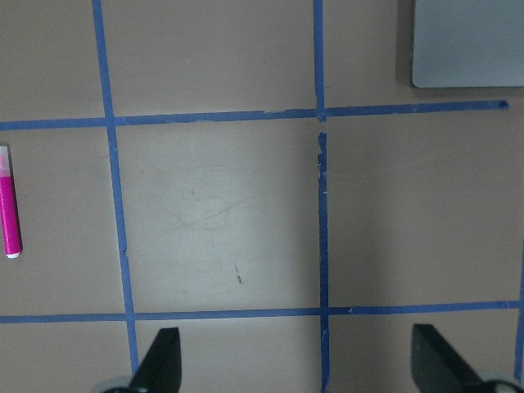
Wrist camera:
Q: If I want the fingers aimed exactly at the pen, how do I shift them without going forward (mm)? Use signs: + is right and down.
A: (-314, -13)
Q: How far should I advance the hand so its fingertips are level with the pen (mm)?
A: 284
